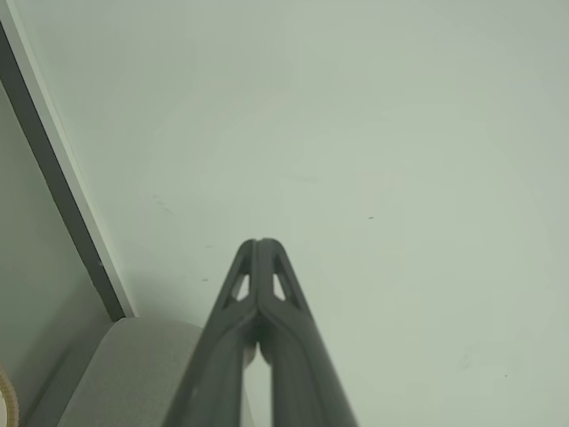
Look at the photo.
the spot at pixel (106, 100) observed depth: 64 centimeters.
measured distance the spot at pixel (106, 100) to the spot at pixel (72, 405): 51 centimeters.
greater camera distance (the spot at pixel (72, 405), the spot at pixel (496, 273)): The spot at pixel (496, 273).
sensor-to-spot at pixel (121, 275) distance: 81 centimeters.
sensor-to-spot at pixel (265, 193) distance: 69 centimeters.
depth diff the spot at pixel (300, 250) - the spot at pixel (471, 35): 19 centimeters.
